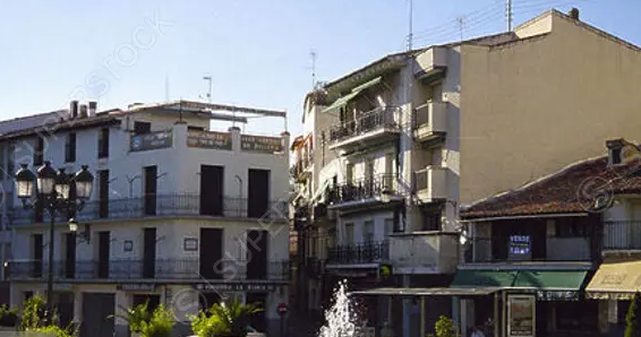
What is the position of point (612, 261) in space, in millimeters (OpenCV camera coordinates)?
(10544, 3380, 42371)

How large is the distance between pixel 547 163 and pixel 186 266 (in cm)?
1897

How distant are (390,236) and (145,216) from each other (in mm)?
13811

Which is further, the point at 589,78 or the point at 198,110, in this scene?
the point at 198,110

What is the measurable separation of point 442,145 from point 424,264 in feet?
17.7

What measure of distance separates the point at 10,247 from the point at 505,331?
43.9 meters

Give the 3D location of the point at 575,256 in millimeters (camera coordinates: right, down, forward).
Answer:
(9558, 3286, 43918)

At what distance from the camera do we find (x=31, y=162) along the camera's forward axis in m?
68.3

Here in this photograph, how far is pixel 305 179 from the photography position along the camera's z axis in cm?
7688

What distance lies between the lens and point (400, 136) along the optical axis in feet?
178

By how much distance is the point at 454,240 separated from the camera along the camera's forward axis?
48919 millimetres

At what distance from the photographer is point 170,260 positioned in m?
58.6

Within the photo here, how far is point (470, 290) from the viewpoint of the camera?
39.7 m

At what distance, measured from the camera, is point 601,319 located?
4359 cm

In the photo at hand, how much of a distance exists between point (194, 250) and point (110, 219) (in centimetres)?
544

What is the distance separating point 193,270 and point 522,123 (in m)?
18.5

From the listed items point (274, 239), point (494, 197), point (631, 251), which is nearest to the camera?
point (631, 251)

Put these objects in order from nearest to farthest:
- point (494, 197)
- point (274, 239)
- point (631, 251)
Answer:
1. point (631, 251)
2. point (494, 197)
3. point (274, 239)

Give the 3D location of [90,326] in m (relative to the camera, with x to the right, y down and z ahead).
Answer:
(-12.07, 8.29, 62.68)

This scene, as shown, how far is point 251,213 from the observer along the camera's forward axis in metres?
60.4

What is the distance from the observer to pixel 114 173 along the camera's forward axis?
6209cm

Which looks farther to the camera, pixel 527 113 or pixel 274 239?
pixel 274 239

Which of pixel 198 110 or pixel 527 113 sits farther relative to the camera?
pixel 198 110
